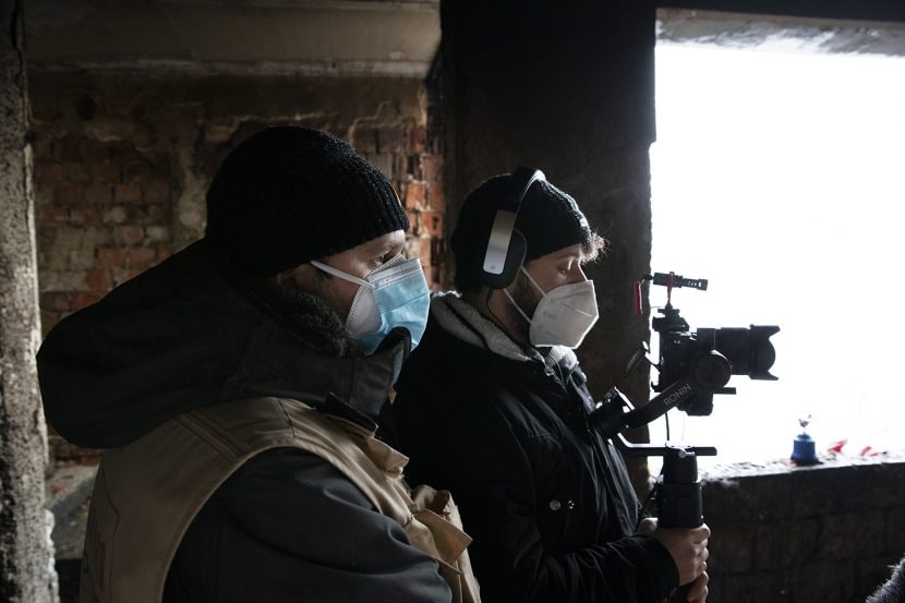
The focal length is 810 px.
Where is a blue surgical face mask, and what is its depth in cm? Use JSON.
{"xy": [386, 302], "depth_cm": 91.5}
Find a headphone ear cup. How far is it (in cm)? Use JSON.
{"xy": [507, 266], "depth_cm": 106.3}
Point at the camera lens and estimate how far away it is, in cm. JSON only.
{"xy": [748, 350], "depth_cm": 105.1}
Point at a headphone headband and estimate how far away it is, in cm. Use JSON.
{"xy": [505, 231], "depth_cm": 104.7}
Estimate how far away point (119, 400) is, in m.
0.724
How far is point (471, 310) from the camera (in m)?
1.081
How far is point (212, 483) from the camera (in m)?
0.685
